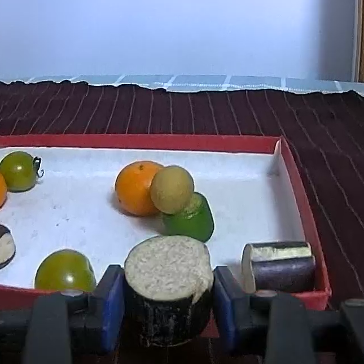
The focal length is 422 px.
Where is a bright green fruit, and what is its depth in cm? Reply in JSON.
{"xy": [191, 218], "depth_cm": 26.1}
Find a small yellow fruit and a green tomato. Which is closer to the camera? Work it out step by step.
Small yellow fruit: at (172, 188), depth ≈ 25.3 cm
Green tomato: at (20, 171), depth ≈ 33.8 cm
Depths: 25.3 < 33.8
Closer to the camera: small yellow fruit
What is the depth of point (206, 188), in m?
0.339
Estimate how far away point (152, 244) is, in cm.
13.7
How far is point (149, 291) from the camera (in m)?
0.121
